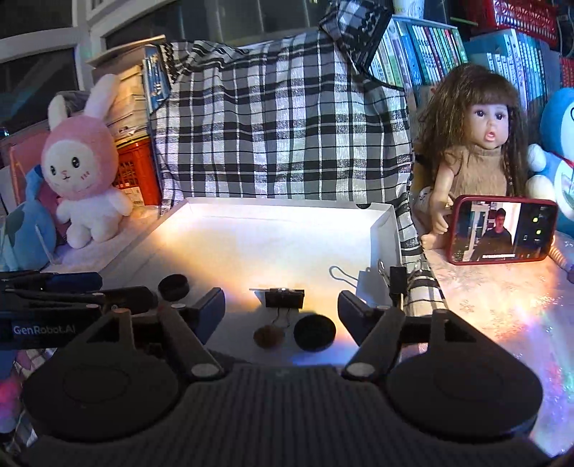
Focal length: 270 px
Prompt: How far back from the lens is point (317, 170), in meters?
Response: about 0.347 m

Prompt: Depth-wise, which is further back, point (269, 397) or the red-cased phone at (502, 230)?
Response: the red-cased phone at (502, 230)

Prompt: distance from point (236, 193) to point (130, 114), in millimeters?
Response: about 256 mm

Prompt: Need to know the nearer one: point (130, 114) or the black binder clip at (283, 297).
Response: the black binder clip at (283, 297)

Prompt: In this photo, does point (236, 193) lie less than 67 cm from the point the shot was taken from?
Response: yes

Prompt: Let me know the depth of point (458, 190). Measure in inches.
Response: about 11.4 in

